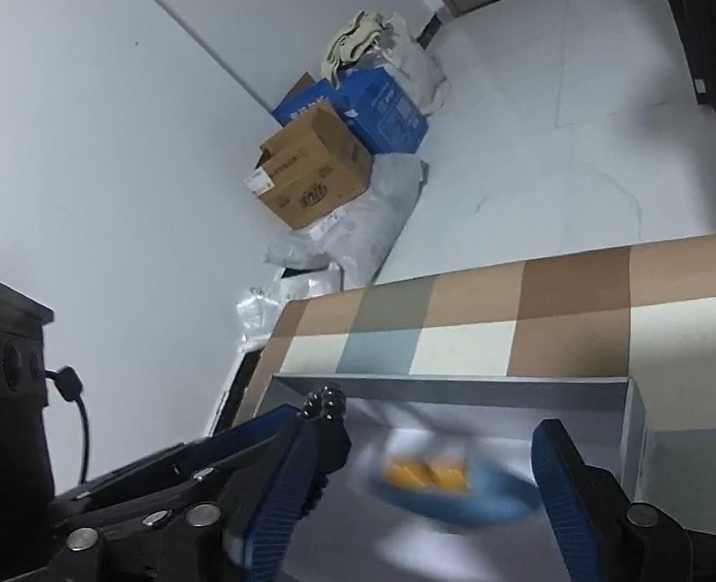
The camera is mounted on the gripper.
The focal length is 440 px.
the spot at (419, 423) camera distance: 205 millimeters
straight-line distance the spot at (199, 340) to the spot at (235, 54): 863 millimeters
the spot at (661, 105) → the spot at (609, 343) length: 950 millimeters
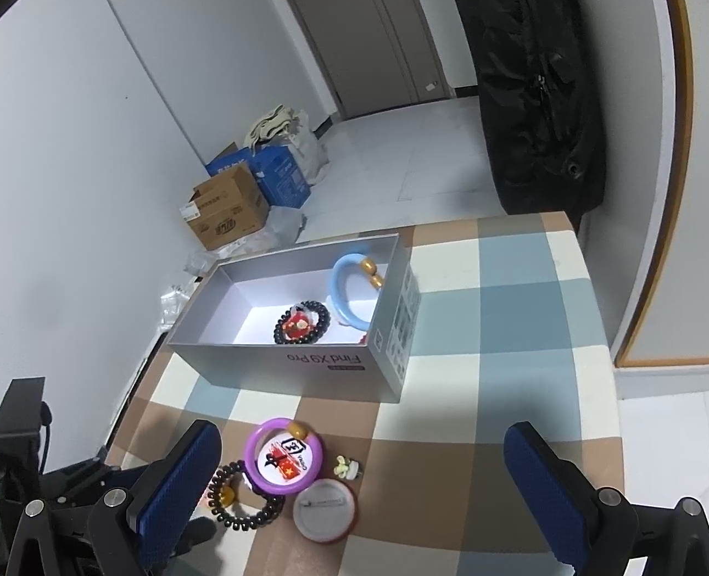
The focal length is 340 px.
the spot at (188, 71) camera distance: 1174 millimeters
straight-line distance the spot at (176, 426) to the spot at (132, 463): 70 millimeters
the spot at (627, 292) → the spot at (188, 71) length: 1713 millimeters
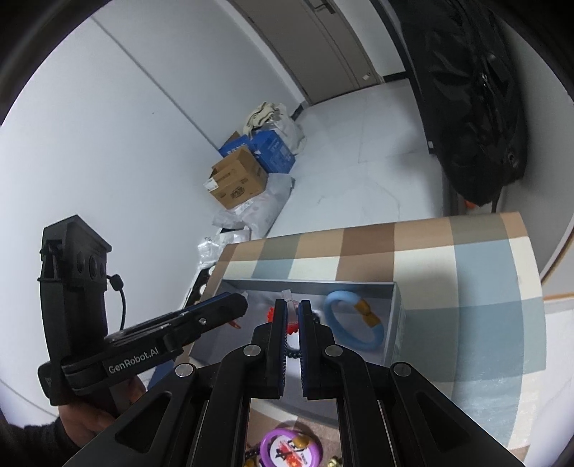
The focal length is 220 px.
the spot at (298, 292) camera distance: 194 millimeters
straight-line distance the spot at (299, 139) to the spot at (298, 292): 1532 millimeters
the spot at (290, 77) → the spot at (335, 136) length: 1200 millimeters
